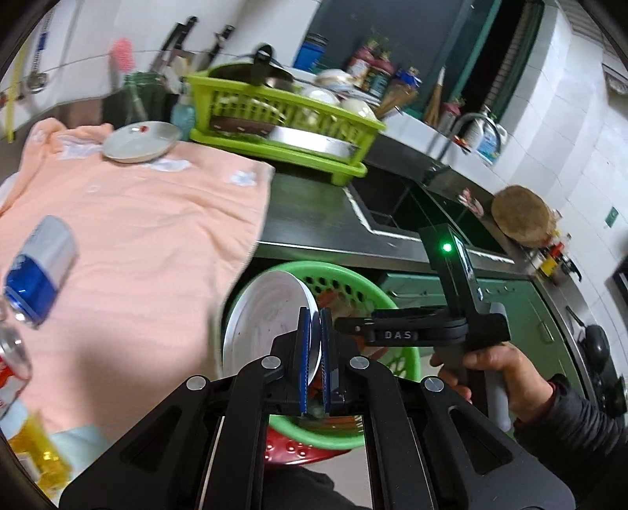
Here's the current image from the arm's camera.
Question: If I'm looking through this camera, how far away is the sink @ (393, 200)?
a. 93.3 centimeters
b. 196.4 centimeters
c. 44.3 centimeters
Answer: a

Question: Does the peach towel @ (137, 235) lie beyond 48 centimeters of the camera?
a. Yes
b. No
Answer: b

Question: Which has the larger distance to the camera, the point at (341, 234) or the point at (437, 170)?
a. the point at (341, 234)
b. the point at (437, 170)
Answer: b

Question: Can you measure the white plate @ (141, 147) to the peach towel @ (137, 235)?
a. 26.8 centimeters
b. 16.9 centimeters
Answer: a

